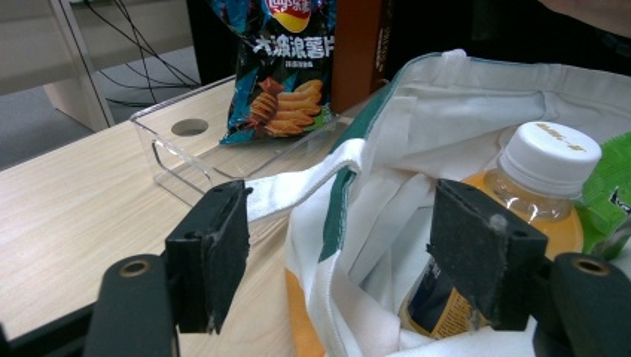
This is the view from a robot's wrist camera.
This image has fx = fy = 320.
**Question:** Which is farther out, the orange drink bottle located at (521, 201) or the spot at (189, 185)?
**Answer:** spot at (189, 185)

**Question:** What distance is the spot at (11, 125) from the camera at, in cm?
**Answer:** 161

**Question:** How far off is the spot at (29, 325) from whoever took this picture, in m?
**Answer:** 0.23

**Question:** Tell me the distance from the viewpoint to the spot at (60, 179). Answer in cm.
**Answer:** 35

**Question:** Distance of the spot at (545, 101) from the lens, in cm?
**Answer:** 30

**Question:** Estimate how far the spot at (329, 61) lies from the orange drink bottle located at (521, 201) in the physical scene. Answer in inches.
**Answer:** 11

